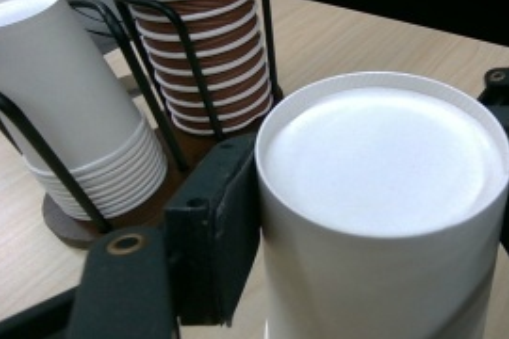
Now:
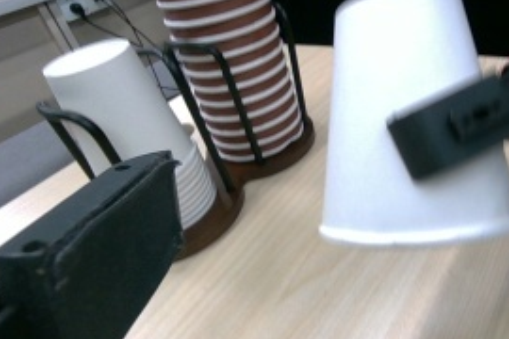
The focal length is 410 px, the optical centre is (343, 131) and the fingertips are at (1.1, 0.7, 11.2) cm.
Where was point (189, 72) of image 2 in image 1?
[142, 31]
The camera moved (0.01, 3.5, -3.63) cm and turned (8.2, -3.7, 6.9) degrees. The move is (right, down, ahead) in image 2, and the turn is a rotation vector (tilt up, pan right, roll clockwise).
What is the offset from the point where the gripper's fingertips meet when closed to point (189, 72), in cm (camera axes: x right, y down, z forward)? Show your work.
In image 1: (142, 31)
Lens distortion: small
Without the rotation = (142, 31) rotated by (-8.2, 3.7, -6.9) degrees = (171, 115)
Parallax in y = 115 - 72 = 43 px
Pixels from centre = 115 - 131 = -16 px
Depth = (focal length · move down - pixels from centre · move ahead) / parallax = (410 · 3.5 - (-16) · (-3.63)) / 43 = (1435 - 58.08) / 43 = 1376.92 / 43 = 32.0 cm
Right of the camera = (x - centre x) · depth / focal length = (189 - 343) · 32.0 / 410 = -12.0 cm
Down from the camera = (y - centre y) · depth / focal length = (72 - 131) · 32.0 / 410 = -4.6 cm
From the fingertips = (right, down, depth) - fingertips = (-12.0, -4.6, 32.0) - (1.1, 0.7, 11.2) = (-13.1, -5.3, 20.8) cm
Between the fingers? no
